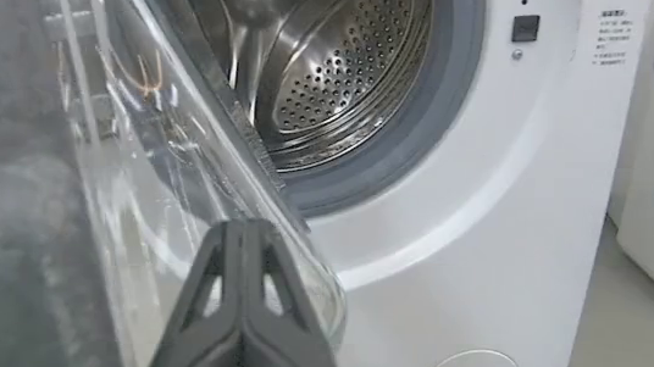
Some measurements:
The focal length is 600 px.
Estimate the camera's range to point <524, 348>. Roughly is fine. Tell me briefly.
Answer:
The camera is 26in from point <524, 348>.
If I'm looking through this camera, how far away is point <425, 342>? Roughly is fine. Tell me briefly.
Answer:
I'd estimate 25in.
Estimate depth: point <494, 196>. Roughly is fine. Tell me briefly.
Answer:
Estimated at 23in.
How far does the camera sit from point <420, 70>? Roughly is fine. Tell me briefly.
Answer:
22in, roughly.
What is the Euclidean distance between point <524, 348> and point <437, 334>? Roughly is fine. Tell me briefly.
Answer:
Roughly 4in.
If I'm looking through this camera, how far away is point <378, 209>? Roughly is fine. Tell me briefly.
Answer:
23in or so.
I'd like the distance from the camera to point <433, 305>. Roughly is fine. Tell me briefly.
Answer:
I'd say 24in.
